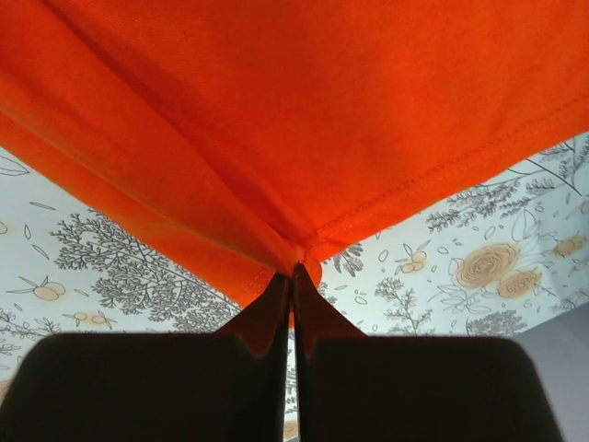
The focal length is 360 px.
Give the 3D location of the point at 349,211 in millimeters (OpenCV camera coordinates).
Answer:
(26, -7, 172)

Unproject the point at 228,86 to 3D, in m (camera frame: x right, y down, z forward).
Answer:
(-0.023, -0.049, 0.126)

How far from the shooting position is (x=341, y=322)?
8.6 centimetres

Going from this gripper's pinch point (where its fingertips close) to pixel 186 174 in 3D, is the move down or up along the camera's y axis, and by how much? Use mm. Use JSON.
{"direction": "up", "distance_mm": 39}

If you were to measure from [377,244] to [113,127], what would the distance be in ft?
0.444

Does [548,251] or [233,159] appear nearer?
[233,159]

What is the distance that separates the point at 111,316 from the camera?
7.70 inches

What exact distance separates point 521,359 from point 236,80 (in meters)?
0.119

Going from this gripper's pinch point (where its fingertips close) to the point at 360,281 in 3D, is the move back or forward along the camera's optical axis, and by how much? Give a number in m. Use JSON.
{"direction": "forward", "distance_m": 0.063}

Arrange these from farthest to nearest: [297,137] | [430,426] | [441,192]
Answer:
1. [441,192]
2. [297,137]
3. [430,426]

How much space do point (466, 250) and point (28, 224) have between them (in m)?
0.221

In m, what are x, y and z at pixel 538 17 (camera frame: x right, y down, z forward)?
(0.087, -0.074, 0.128)

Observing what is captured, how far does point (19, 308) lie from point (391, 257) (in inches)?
7.70

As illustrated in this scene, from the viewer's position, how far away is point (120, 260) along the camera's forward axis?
171 millimetres

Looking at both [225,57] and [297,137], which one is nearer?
[225,57]

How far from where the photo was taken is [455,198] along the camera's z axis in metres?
0.182

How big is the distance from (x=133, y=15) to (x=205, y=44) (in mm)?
22

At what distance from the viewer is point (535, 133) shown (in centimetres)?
16.0

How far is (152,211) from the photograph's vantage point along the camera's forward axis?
150mm

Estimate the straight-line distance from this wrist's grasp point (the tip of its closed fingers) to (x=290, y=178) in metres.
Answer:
0.040

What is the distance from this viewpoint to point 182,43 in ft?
0.377

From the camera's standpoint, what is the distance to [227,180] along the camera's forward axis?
14.9 centimetres

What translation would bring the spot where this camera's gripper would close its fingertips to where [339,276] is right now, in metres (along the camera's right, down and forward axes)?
(0.027, 0.010, 0.057)

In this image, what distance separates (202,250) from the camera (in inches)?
6.57

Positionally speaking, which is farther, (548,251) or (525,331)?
(525,331)

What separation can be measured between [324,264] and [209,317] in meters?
0.074

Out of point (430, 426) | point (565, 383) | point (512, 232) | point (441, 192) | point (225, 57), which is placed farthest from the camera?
point (565, 383)
